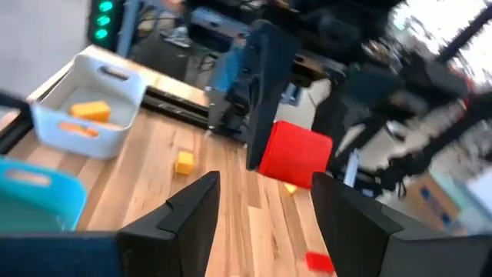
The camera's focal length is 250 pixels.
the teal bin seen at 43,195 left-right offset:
left: 27.1 centimeters
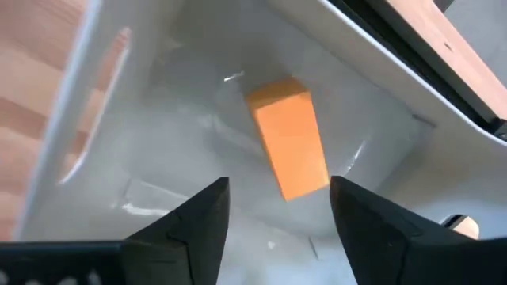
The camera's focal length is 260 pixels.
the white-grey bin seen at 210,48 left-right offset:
left: 3.6 centimeters
